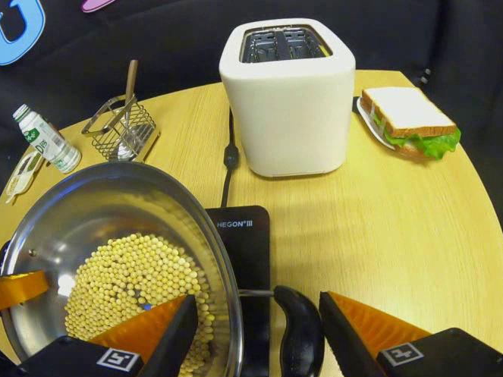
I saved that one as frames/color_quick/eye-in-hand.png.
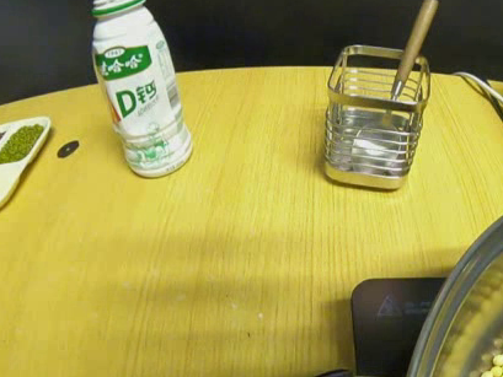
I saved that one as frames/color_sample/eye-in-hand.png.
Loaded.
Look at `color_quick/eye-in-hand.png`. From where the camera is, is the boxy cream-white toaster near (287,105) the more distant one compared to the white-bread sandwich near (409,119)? No
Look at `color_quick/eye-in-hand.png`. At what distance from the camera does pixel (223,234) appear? It's about 22.0 centimeters away.
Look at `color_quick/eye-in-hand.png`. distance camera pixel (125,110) It's about 33.0 centimeters away.
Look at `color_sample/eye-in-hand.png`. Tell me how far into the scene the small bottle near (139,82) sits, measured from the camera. Roughly 29.7 centimeters.
